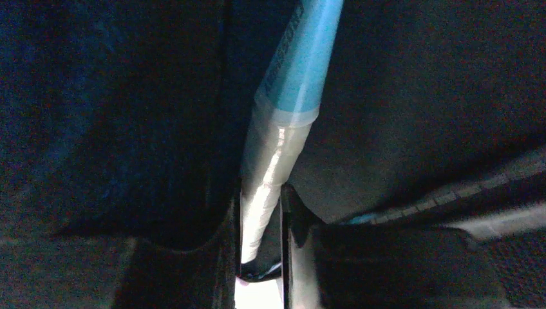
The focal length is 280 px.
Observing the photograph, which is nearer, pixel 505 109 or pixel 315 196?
pixel 505 109

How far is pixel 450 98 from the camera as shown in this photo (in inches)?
4.01

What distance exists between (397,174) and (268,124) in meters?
0.07

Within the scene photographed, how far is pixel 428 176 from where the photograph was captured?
0.12 m

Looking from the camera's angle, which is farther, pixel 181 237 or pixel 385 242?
pixel 181 237

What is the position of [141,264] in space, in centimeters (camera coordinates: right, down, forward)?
(-2.2, 1.8, 4.4)

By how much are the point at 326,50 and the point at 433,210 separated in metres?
0.08

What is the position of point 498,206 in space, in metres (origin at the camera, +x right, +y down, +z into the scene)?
(0.070, 0.017, 0.088)

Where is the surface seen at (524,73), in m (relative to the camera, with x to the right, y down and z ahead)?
(0.071, -0.023, 0.079)

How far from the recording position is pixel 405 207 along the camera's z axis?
13.1cm

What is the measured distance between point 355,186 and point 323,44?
0.10 meters

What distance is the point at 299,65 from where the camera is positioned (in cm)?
9.7

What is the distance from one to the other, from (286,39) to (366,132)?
0.228ft

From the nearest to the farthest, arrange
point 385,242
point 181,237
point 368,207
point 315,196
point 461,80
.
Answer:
point 385,242
point 181,237
point 461,80
point 368,207
point 315,196

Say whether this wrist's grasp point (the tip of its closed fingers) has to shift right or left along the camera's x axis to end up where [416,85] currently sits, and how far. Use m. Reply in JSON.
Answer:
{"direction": "right", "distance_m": 0.063}

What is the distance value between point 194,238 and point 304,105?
0.205 feet

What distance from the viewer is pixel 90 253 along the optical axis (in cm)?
3.4

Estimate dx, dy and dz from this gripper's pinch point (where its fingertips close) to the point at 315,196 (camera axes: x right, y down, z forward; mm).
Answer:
(32, 11, 46)

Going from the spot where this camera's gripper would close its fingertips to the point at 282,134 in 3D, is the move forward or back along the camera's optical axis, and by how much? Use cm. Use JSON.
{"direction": "back", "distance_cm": 3.0}

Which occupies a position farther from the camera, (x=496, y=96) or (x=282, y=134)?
(x=282, y=134)

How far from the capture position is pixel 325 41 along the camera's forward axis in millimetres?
92

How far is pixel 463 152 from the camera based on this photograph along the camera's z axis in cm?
10.0

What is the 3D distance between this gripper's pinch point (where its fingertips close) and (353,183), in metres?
0.05

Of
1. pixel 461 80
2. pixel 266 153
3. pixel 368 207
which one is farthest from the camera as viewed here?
pixel 368 207

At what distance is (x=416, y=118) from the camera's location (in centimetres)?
11.7

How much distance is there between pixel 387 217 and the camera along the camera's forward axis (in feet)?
0.47
